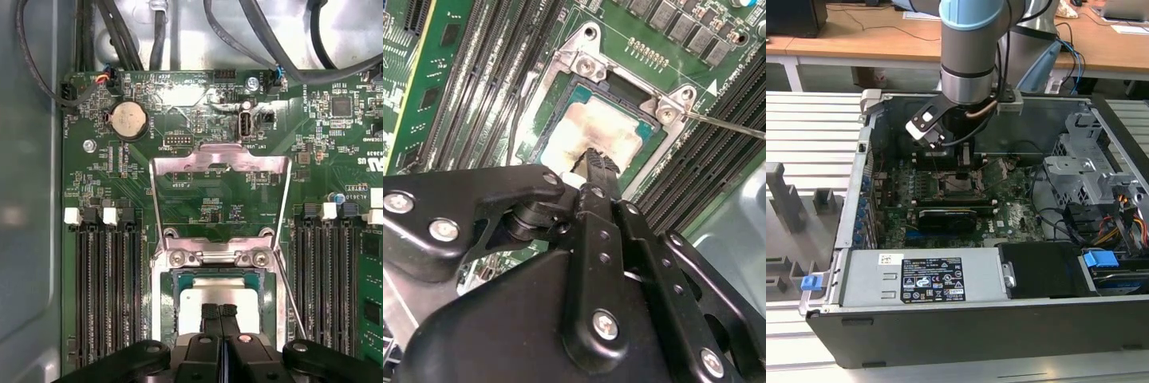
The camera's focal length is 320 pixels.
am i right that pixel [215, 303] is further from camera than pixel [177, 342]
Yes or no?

yes

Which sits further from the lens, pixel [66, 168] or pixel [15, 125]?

Pixel [66, 168] is more distant.

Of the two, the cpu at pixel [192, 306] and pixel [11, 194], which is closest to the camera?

Pixel [11, 194] sits closer.

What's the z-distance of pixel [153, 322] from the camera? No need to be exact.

I'd estimate 178 mm.

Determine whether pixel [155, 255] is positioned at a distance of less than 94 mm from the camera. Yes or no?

no

